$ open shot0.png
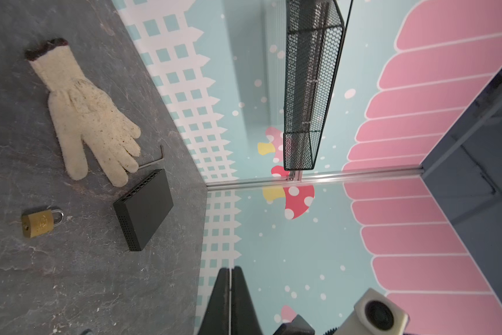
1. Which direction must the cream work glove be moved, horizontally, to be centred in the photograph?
right
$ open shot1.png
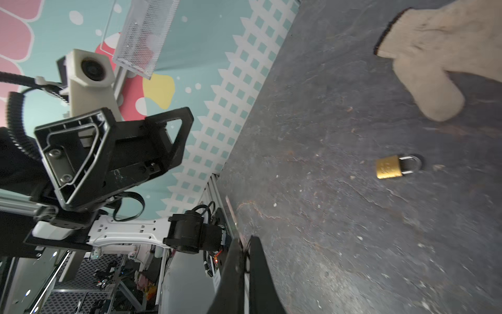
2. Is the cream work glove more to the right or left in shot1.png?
right
